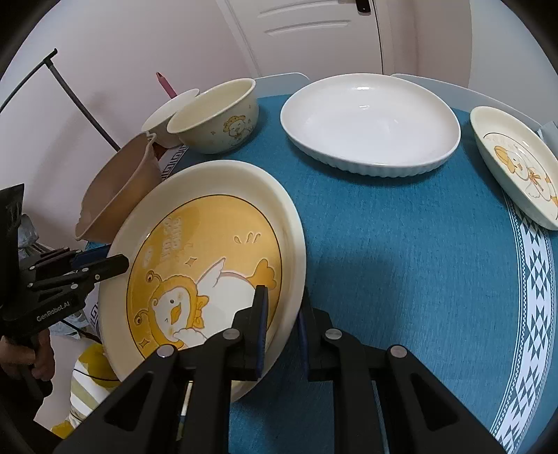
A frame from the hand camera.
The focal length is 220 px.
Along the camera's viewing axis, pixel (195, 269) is 6.6 in out.
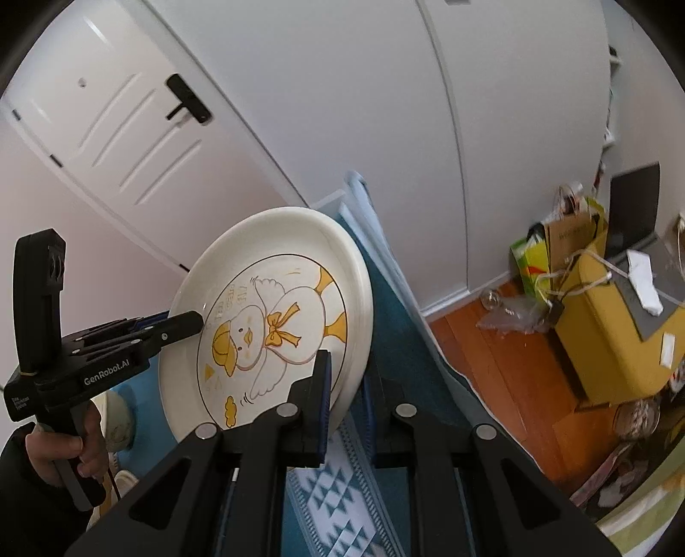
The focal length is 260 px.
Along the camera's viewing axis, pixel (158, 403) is 10.9 in out.
